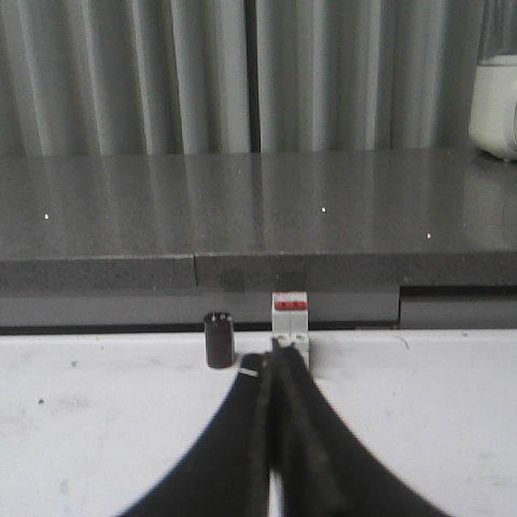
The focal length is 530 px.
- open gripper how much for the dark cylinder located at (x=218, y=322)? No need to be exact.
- 0.03 metres
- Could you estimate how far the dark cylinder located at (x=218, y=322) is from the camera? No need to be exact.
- 0.53 metres
